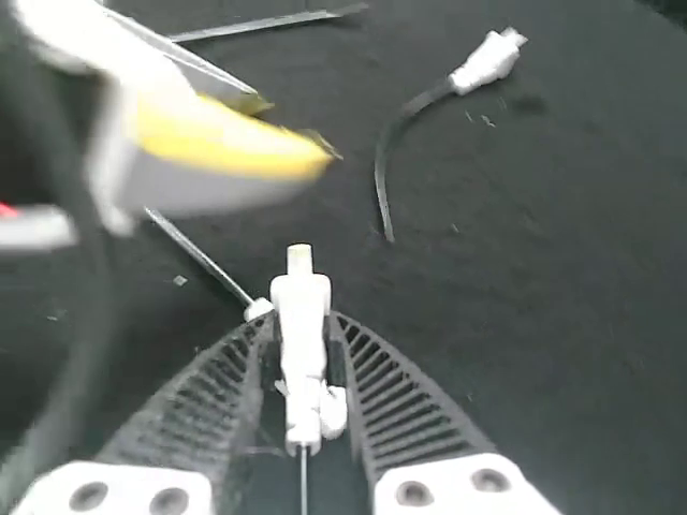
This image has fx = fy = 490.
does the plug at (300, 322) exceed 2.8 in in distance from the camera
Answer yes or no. Yes
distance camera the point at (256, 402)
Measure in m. It's roughly 0.094 m from the lens.
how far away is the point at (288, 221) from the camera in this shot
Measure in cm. 21.9 cm.
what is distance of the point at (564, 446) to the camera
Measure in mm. Maybe 185 mm.
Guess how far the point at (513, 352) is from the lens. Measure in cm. Looks like 20.1 cm.
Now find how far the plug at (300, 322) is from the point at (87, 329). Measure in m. 0.108 m or so.
